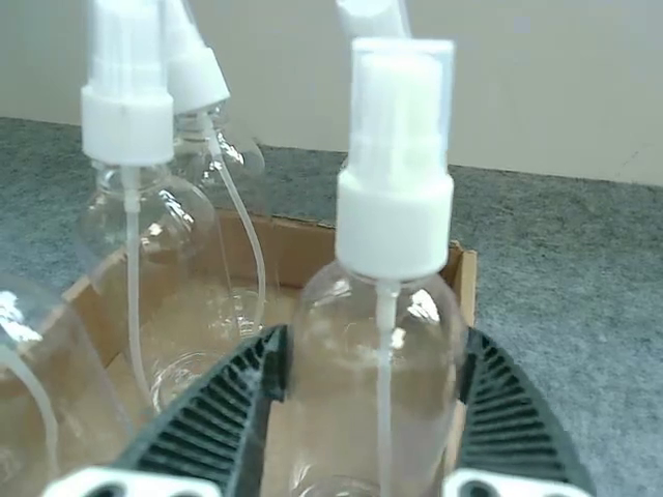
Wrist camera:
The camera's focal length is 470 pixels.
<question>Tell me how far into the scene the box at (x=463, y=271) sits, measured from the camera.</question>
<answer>19.0 centimeters.</answer>
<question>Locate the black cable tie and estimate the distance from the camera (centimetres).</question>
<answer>Can't see any black cable tie.</answer>
